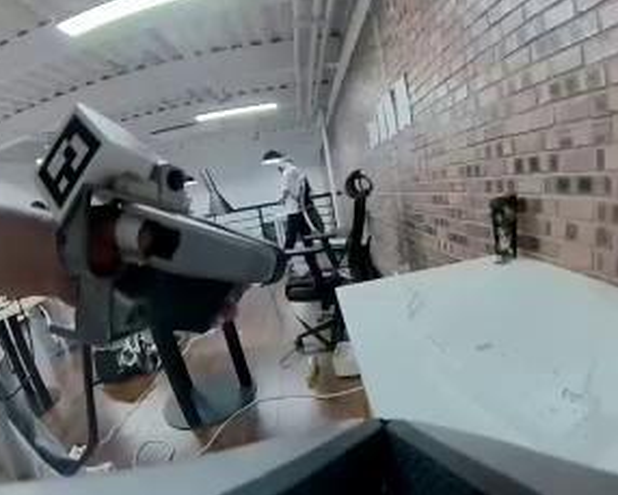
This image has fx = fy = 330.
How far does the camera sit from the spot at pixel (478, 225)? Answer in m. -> I'd say 1.104 m.
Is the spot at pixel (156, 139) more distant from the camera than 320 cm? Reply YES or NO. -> YES
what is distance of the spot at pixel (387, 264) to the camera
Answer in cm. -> Close to 271.6 cm.
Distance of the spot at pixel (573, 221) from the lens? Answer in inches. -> Looks like 24.1 in.
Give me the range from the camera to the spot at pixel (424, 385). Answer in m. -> Roughly 0.403 m from the viewpoint.
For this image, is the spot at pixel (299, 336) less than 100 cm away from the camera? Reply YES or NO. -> NO
